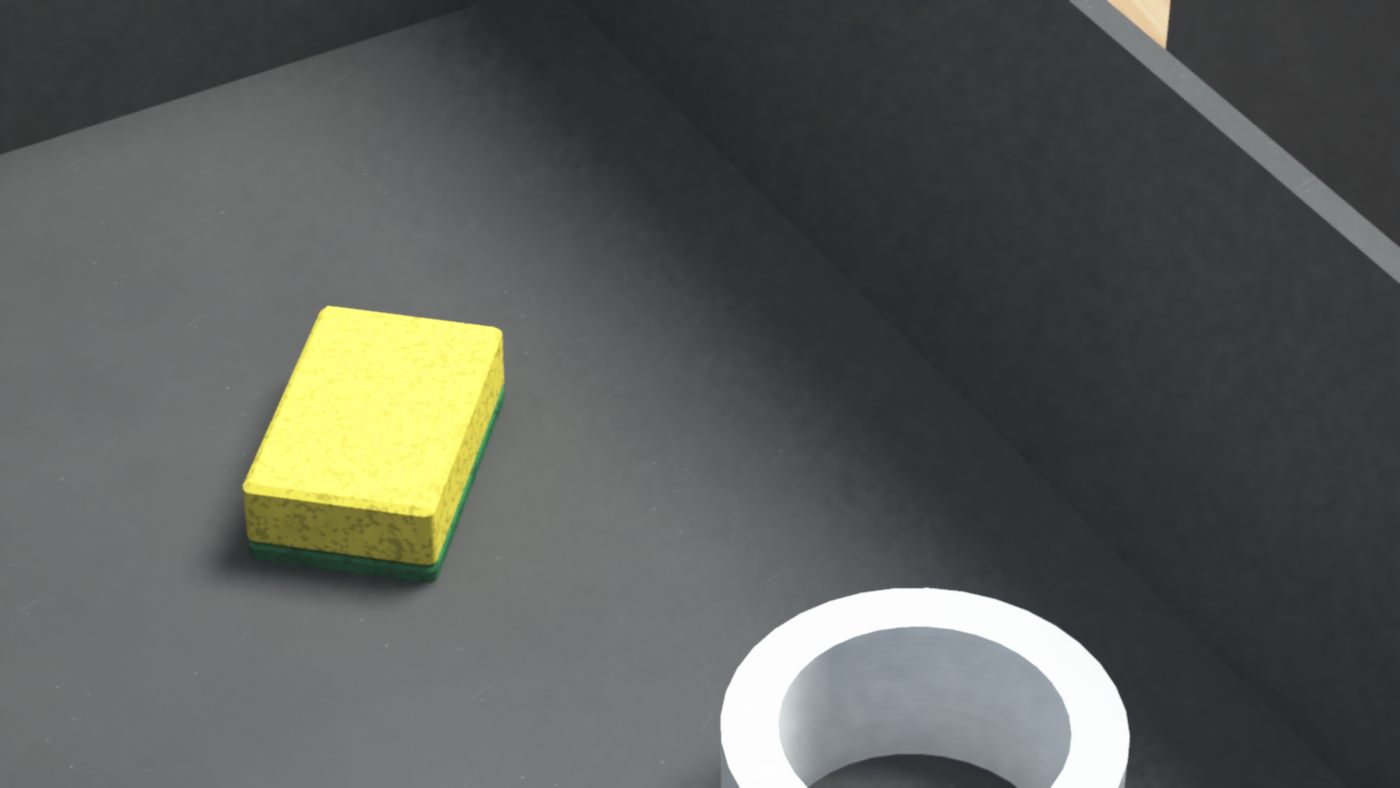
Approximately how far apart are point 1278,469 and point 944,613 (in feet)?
0.32

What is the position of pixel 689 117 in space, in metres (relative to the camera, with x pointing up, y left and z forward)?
(0.092, 0.004, 1.266)

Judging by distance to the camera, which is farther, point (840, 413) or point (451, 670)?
point (840, 413)

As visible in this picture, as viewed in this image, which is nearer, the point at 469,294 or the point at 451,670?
the point at 451,670

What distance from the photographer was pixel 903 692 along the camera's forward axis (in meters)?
1.02

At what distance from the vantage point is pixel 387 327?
113.7 centimetres

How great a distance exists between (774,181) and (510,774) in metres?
0.27

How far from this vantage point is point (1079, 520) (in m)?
1.11

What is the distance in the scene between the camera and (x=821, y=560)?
1100 millimetres

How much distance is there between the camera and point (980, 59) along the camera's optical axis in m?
1.08

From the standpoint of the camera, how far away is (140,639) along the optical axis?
3.521ft

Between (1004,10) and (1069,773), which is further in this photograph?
(1004,10)

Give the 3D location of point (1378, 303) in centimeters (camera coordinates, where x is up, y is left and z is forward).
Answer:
(2.2, -16.8, 94.1)

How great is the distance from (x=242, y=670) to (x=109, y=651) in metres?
0.04

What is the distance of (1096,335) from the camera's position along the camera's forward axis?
42.17 inches

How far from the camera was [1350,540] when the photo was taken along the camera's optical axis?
988 millimetres

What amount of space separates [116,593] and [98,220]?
0.587 ft
